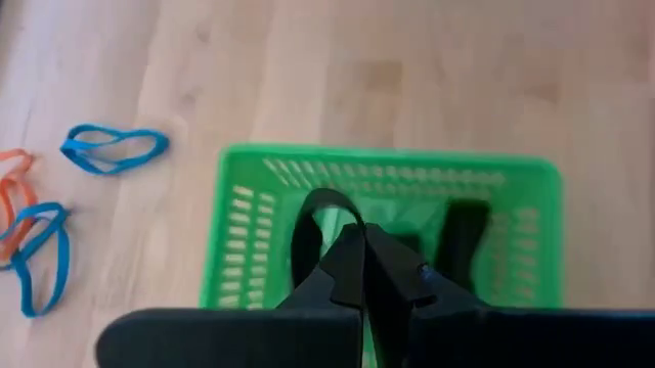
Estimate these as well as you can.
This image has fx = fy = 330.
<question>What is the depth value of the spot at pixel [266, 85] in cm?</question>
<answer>about 23 centimetres</answer>
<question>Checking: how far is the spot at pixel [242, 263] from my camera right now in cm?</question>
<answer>about 17 centimetres</answer>
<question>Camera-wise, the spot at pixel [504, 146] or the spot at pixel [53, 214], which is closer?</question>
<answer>the spot at pixel [504, 146]</answer>
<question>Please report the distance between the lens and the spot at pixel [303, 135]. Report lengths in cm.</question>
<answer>about 22 centimetres</answer>
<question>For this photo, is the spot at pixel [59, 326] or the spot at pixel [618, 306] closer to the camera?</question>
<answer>the spot at pixel [618, 306]</answer>
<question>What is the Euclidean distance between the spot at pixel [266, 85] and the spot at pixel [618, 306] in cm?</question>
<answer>about 24 centimetres</answer>
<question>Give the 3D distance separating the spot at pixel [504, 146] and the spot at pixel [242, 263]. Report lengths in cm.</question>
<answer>about 16 centimetres</answer>
